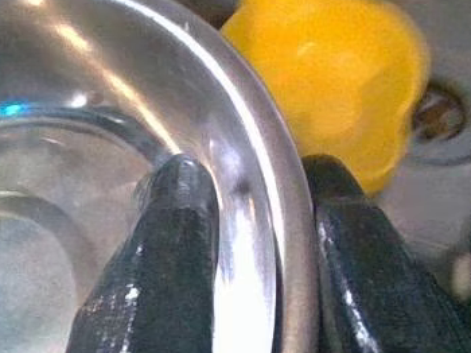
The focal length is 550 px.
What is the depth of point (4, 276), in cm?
13.5
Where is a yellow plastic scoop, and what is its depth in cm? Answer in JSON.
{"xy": [341, 59], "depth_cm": 29.7}
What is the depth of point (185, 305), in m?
0.06
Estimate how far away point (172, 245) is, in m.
0.07
